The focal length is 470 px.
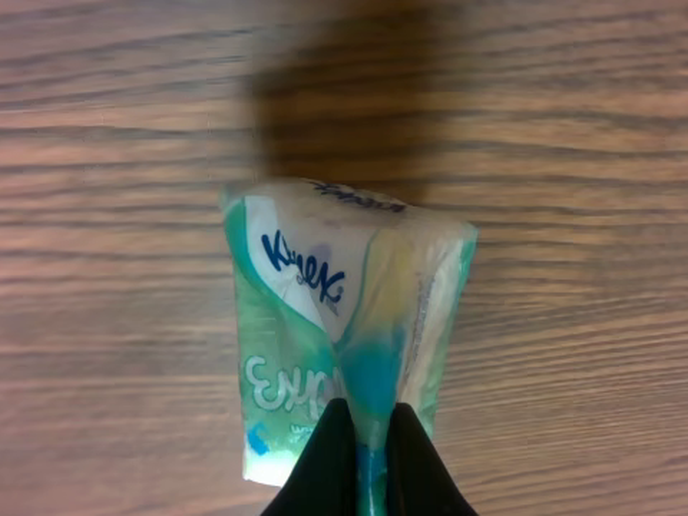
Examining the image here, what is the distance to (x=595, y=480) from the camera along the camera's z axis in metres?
0.198

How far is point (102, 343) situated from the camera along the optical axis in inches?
6.04

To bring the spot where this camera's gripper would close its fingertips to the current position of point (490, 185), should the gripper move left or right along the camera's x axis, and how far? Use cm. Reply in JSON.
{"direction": "right", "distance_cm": 3.2}

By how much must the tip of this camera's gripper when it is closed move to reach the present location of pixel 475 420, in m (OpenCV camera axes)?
(0.042, 0.029, 0.081)

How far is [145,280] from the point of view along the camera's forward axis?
14.0 cm

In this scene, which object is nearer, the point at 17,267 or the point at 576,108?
the point at 576,108

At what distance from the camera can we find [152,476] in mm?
191

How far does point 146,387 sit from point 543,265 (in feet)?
0.451

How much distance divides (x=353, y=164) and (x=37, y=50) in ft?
0.243

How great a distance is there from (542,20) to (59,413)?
193 mm

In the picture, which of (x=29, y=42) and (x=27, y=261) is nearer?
(x=29, y=42)

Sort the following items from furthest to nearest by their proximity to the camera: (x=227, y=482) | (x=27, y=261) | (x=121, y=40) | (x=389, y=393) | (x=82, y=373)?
(x=227, y=482), (x=82, y=373), (x=27, y=261), (x=121, y=40), (x=389, y=393)

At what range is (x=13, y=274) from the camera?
139 millimetres

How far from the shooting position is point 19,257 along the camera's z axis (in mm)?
136

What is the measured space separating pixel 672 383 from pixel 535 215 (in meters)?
0.100

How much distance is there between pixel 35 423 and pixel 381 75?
0.553 feet

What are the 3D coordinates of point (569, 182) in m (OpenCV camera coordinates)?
(0.063, -0.021, 0.123)

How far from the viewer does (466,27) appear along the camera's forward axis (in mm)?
103

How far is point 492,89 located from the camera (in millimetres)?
110

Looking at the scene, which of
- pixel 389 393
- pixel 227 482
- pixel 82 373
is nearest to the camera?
pixel 389 393

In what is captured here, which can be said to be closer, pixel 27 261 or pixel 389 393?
pixel 389 393

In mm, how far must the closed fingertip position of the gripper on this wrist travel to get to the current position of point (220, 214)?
71

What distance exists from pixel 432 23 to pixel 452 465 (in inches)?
6.57

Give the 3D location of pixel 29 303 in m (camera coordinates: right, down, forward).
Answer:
(-0.092, 0.013, 0.145)

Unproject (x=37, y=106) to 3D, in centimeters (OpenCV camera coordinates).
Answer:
(-7.1, -3.5, 11.4)

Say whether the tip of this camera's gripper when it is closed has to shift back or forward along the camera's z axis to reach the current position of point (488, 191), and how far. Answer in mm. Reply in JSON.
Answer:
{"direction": "forward", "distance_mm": 30}

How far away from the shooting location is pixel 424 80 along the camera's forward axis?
0.359 ft
